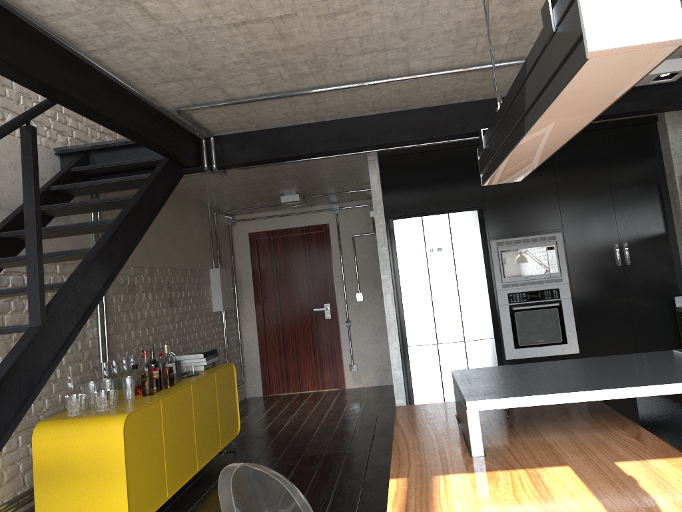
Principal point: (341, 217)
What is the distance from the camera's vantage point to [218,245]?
24.3 feet

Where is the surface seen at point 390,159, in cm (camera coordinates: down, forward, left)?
(-51, 509, -43)

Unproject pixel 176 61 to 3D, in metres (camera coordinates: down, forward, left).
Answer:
(-0.73, 2.73, 0.76)

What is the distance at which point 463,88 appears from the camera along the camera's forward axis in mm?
3605

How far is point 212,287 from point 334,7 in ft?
17.1

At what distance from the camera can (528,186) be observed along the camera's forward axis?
4.93m

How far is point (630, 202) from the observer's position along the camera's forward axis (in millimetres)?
4823

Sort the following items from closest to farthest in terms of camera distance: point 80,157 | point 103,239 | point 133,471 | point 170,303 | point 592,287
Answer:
point 103,239 < point 133,471 < point 80,157 < point 592,287 < point 170,303

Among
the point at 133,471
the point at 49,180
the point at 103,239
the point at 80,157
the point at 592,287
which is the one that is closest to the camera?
the point at 103,239

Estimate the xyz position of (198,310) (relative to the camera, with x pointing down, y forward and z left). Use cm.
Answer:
(103, 658, 159)

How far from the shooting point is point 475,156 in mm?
5006

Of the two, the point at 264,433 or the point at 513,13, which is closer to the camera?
the point at 513,13

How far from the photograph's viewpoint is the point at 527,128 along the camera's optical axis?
113 centimetres

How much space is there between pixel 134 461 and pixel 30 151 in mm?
1992

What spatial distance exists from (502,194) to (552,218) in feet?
1.47

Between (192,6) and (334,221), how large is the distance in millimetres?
5917

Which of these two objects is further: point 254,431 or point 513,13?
point 254,431

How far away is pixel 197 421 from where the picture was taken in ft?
14.6

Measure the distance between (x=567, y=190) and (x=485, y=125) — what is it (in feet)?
4.71

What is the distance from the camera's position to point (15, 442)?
3387mm

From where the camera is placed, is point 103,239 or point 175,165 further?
point 175,165

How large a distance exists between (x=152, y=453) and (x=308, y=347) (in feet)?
14.4

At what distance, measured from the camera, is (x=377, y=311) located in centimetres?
789
